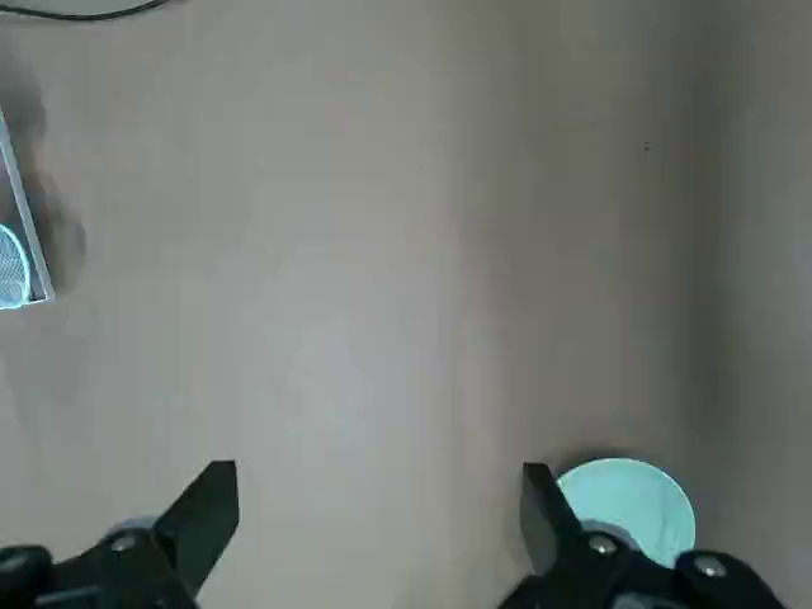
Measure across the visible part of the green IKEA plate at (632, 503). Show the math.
Physical size ≈ 16.9 cm
Opposite edges: (568, 471), (696, 533)
Size in the image = sqrt((696 - 568)^2 + (533 - 471)^2) = 142 px
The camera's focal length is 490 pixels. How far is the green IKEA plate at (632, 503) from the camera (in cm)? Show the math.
Distance = focal length * physical size / size in the image = 490 * 16.9 / 142 = 58.3 cm
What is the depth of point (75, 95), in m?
0.57
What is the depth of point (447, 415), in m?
0.61
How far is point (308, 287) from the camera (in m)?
0.59
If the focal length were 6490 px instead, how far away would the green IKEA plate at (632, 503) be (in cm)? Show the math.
Distance = focal length * physical size / size in the image = 6490 * 16.9 / 142 = 772.4 cm
